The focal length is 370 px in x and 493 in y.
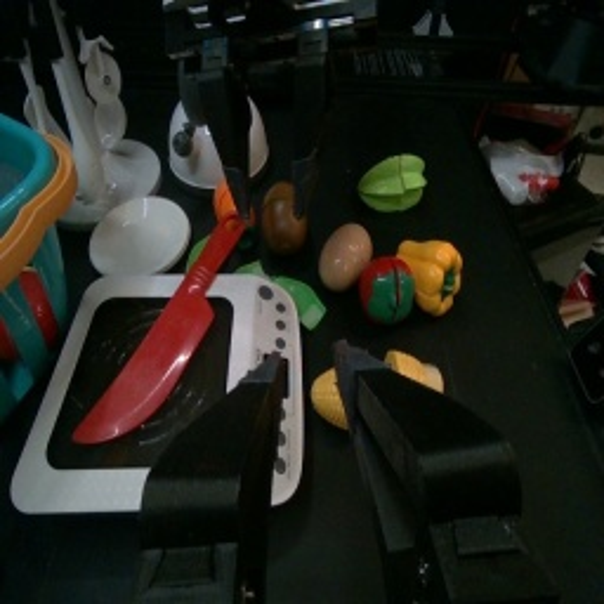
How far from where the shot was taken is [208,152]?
17.48 inches

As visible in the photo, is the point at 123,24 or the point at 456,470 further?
the point at 123,24

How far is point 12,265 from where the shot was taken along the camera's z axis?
0.217 meters

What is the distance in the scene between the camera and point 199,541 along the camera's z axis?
69 mm

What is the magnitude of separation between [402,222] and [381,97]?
255 mm

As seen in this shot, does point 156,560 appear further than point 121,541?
No

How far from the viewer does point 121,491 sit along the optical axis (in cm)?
22.9

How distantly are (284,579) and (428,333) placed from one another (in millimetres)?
210

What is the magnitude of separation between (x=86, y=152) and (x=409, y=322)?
355 millimetres

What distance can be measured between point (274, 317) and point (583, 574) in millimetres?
261

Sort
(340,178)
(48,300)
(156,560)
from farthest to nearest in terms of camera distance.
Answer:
(340,178) → (48,300) → (156,560)

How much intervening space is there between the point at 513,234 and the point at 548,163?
0.207 meters

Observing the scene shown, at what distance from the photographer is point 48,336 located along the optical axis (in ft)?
0.977

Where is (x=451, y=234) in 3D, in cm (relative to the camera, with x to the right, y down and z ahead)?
(17.6, -6.2, 43.5)

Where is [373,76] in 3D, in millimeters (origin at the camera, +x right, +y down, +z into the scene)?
(122, -295, 634)

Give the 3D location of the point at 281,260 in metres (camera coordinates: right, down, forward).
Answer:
(-0.023, -0.037, 0.407)

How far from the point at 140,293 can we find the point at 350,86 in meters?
0.465

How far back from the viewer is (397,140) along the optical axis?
547mm

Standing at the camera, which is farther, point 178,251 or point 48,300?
point 178,251

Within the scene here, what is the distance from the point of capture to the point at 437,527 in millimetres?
71

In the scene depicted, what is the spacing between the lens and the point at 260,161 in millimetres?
486

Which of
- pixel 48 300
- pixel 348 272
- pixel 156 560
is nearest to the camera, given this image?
pixel 156 560

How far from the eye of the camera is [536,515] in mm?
266
